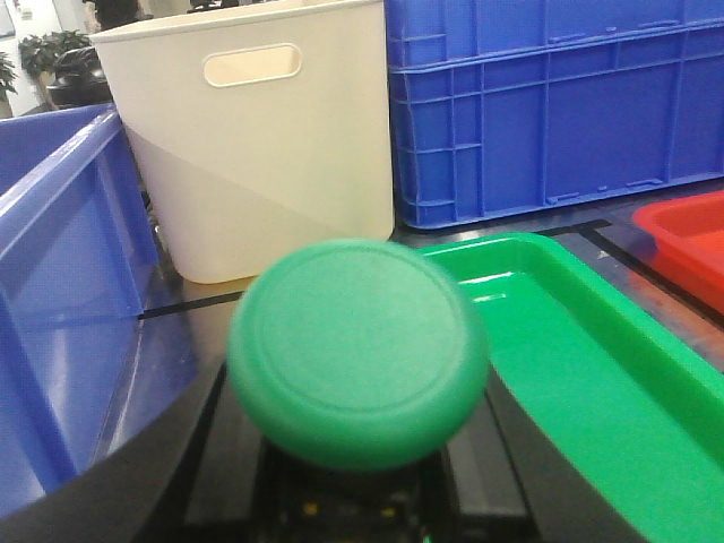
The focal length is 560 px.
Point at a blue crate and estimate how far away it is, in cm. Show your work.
Pixel: (511, 135)
Endpoints: (550, 48), (572, 203)
Span in the image = sqrt((572 - 550)^2 + (203 - 48)^2) = 157 px
Actual span ≈ 16.0 cm
Depth = focal length * actual span / span in the image = 560 * 16.0 / 157 = 57.1 cm
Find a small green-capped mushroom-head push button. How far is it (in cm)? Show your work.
Pixel: (358, 347)
Endpoints: (270, 268), (444, 441)
Span in the image = sqrt((444 - 270)^2 + (441 - 268)^2) = 245 px
Actual span ≈ 3.5 cm
Depth = focal length * actual span / span in the image = 560 * 3.5 / 245 = 8.0 cm
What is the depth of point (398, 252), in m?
0.088
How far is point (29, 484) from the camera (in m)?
0.267
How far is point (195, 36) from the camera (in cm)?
42.7
